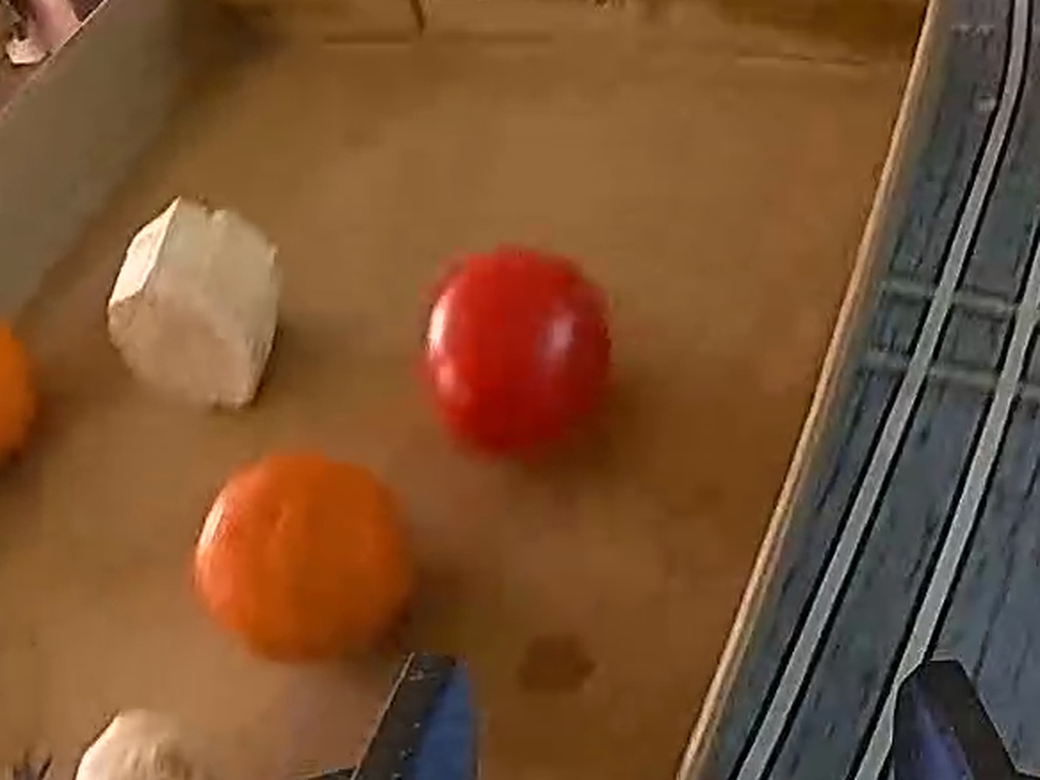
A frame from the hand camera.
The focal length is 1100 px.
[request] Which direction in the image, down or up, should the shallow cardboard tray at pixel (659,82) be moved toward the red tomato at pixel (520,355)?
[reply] Down
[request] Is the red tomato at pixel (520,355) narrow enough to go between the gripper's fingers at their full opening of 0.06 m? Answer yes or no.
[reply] Yes
